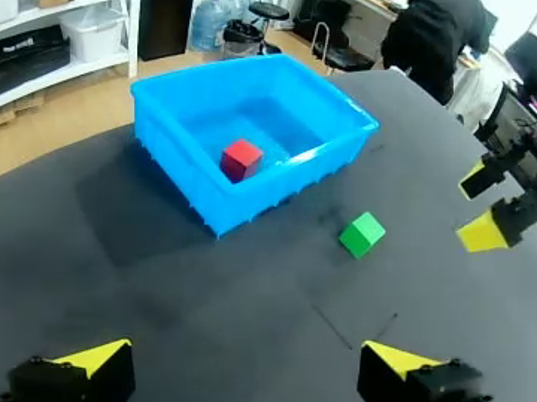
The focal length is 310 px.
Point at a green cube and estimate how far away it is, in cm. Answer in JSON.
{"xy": [361, 233], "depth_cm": 28.4}
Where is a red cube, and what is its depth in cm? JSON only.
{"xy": [242, 158], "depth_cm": 29.4}
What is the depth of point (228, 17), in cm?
178.5
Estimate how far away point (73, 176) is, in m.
0.283
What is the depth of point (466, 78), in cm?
199.8
